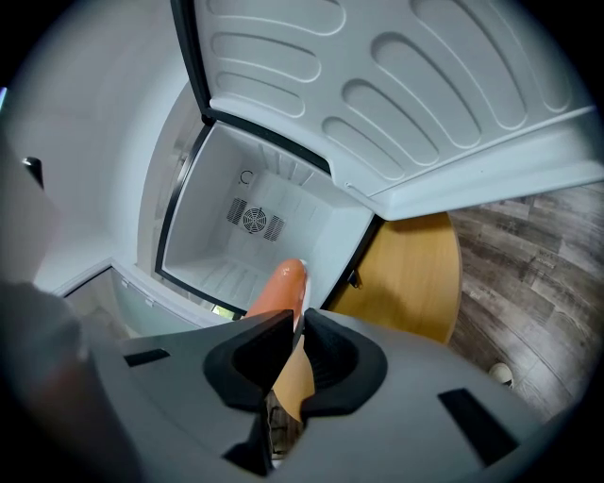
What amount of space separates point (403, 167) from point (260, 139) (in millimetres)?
257

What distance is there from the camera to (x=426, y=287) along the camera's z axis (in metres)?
0.173

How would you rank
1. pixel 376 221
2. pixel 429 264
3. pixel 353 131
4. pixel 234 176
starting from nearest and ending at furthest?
pixel 353 131 < pixel 429 264 < pixel 376 221 < pixel 234 176

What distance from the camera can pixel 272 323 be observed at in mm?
81

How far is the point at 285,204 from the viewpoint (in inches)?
18.81

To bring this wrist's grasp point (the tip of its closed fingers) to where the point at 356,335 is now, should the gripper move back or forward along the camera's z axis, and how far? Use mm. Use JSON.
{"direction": "back", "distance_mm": 42}

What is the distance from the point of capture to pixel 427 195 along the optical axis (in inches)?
6.13

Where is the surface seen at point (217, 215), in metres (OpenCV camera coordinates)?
(-0.287, -0.081, 0.447)

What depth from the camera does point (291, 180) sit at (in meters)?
0.443

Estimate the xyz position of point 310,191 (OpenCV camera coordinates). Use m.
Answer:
(0.034, -0.155, 0.455)

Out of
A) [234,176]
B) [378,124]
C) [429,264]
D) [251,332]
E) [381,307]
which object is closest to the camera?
[251,332]

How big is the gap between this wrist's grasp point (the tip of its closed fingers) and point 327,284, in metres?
0.265

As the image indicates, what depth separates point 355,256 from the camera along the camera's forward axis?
0.323 metres

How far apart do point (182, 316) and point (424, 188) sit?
5.017 feet

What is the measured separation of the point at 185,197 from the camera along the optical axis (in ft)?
0.832

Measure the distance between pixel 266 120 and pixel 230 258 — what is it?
0.443 meters

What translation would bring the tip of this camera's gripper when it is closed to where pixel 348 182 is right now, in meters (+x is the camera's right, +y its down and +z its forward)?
(0.079, -0.137, 0.091)

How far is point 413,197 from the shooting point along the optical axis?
0.177 metres

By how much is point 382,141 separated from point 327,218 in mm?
364

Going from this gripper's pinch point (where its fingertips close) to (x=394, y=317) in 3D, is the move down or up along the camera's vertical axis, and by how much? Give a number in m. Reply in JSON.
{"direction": "down", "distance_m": 0.083}

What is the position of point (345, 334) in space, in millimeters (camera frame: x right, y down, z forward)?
(24, 52, 66)

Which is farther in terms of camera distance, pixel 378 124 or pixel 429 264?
pixel 429 264

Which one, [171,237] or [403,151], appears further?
[171,237]

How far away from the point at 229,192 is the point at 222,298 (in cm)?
33.5

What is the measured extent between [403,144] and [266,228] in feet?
1.434

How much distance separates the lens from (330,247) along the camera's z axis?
0.419 meters

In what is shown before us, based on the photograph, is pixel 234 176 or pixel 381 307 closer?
pixel 381 307
